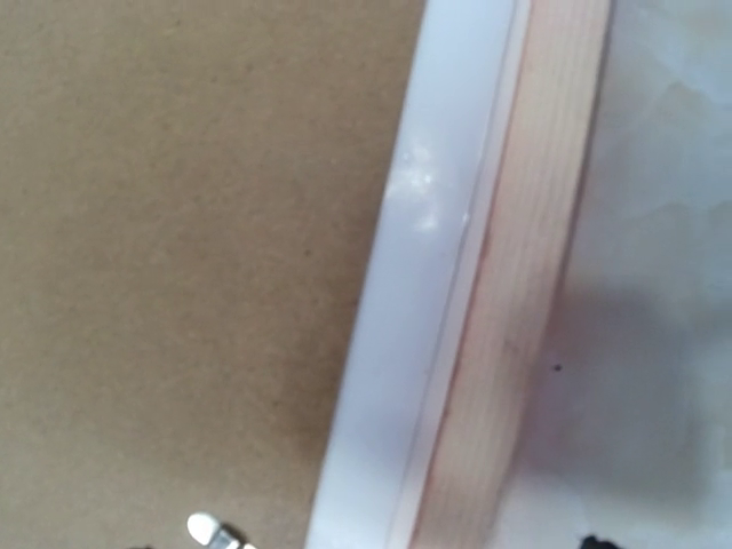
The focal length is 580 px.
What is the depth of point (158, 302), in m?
0.136
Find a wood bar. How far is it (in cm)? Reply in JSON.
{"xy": [538, 287], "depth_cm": 11.3}
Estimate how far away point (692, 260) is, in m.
0.122
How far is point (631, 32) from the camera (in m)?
0.124
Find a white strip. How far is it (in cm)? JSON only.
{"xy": [423, 287], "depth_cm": 12.3}
